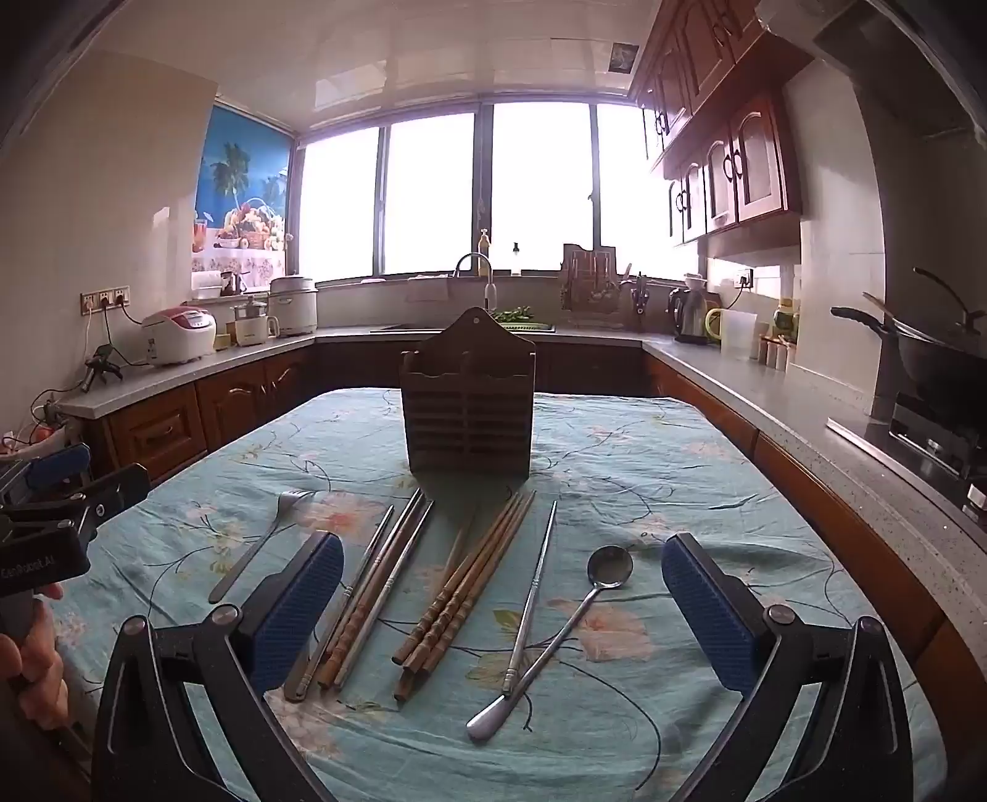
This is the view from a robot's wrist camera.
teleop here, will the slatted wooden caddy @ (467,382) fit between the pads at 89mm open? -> No.
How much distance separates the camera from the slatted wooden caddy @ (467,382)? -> Roughly 373mm from the viewpoint.
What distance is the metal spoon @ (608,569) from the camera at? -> The depth is 249mm.
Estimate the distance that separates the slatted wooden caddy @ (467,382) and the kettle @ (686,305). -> Straight line: 1246mm.
